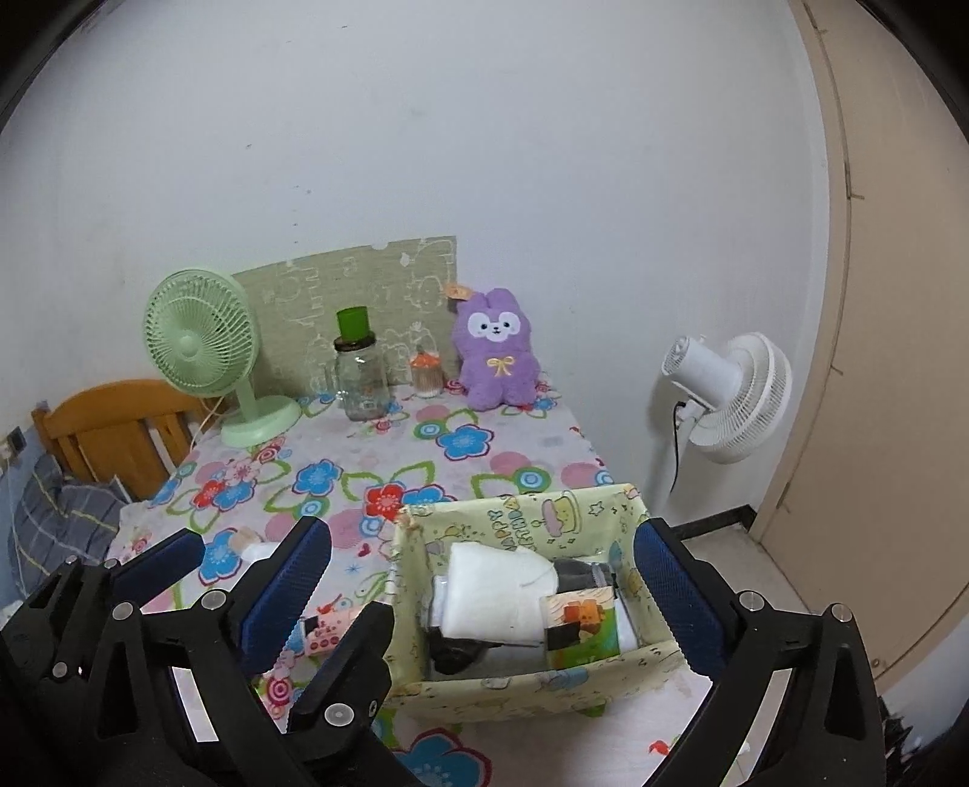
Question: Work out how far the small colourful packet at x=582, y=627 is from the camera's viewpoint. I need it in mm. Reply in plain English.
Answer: The small colourful packet at x=582, y=627 has a depth from the camera of 226 mm.

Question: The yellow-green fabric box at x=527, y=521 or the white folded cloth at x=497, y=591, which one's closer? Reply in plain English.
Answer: The white folded cloth at x=497, y=591 and the yellow-green fabric box at x=527, y=521 differ in depth, and the closer of them is the white folded cloth.

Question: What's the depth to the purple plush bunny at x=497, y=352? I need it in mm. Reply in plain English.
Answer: From where the picture was taken, the purple plush bunny at x=497, y=352 is about 605 mm away.

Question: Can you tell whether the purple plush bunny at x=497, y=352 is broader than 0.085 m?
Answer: yes

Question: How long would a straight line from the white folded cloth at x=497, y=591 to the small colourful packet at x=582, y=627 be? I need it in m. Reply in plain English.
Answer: In the real scene, the white folded cloth at x=497, y=591 and the small colourful packet at x=582, y=627 are separated by 0.067 m, point to point.

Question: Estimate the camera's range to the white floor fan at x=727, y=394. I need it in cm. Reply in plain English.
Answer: The white floor fan at x=727, y=394 has a depth from the camera of 61.6 cm.

